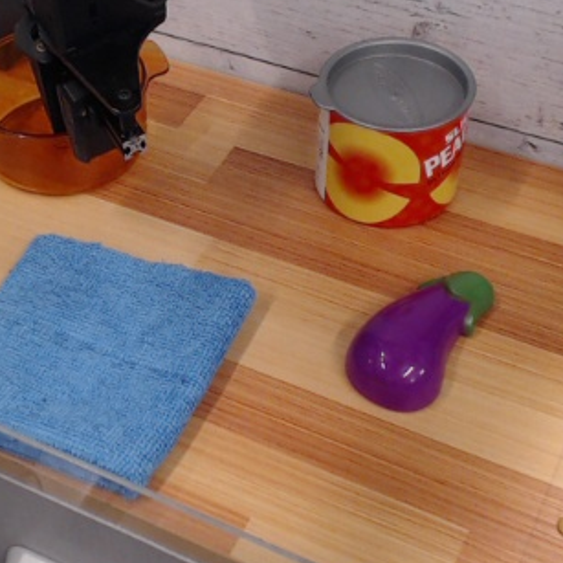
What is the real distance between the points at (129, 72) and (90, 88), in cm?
2.2
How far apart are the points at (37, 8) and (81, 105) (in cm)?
4.2
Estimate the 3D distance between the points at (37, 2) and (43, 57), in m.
0.039
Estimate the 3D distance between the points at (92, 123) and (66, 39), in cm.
3.8
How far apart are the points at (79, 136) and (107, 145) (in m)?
0.025
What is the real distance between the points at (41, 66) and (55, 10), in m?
0.060
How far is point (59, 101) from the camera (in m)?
0.494
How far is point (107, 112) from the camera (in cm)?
43.9
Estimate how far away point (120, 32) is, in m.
0.438
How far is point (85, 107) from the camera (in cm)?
44.1
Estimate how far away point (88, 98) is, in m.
0.438
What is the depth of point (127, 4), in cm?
43.1
